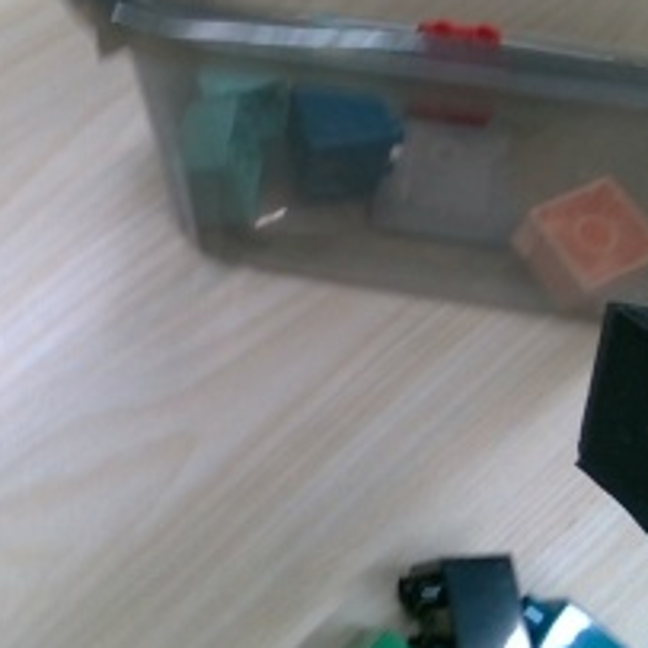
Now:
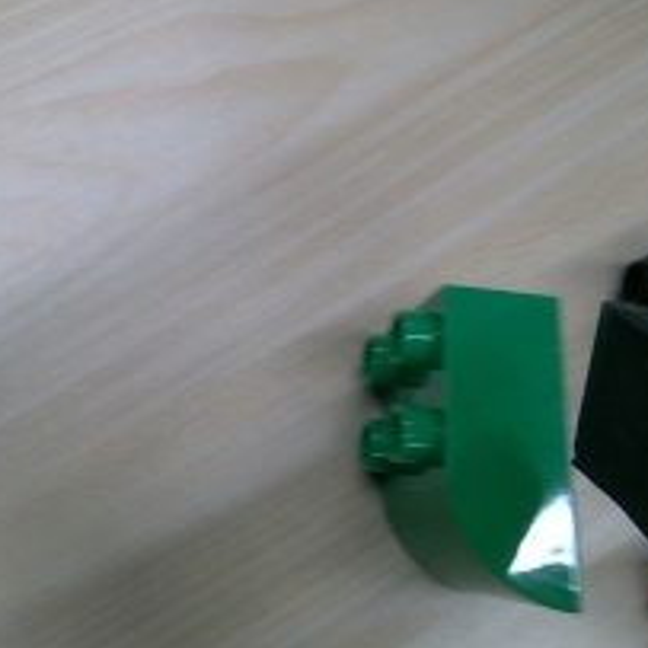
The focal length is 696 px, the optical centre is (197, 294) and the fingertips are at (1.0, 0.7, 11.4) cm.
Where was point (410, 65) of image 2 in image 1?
[242, 427]
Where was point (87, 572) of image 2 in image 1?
out of view
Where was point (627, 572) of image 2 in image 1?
out of view
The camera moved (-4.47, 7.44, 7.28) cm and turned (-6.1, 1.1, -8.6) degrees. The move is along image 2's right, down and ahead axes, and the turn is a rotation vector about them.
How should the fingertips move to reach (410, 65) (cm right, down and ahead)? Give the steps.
Match in image 1: (242, 427)
Lens distortion: small
Without the rotation = (242, 427) rotated by (6.1, -1.1, 8.6) degrees = (213, 356)
Shift in y = 356 - 65 = 291 px
Pixels from centre = 356 - 294 = 62 px
Depth = (focal length * move down - pixels from centre * move ahead) / shift = (696 * 7.44 - 62 * 7.28) / 291 = (5178.24 - 451.36) / 291 = 4726.88 / 291 = 16.2 cm
Right of the camera = (x - centre x) * depth / focal length = (410 - 197) * 16.2 / 696 = 5.0 cm
Down from the camera = (y - centre y) * depth / focal length = (65 - 294) * 16.2 / 696 = -5.3 cm
Offset = (right, down, depth) - fingertips = (5.0, -5.3, 16.2) - (1.0, 0.7, 11.4) = (4.0, -6.0, 4.8) cm
Would the fingertips close on that exact spot? no
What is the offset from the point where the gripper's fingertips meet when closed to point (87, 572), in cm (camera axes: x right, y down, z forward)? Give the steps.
Match in image 1: out of view, so can't triangulate
Depth ~ 12.4 cm
Right of the camera = (x - centre x) * depth / focal length = (87 - 197) * 12.4 / 696 = -2.0 cm
Down from the camera = (y - centre y) * depth / focal length = (572 - 294) * 12.4 / 696 = 5.0 cm
Offset = (right, down, depth) - fingertips = (-2.0, 5.0, 12.4) - (1.0, 0.7, 11.4) = (-3.0, 4.3, 1.0) cm
Would the fingertips close on that exact spot? no
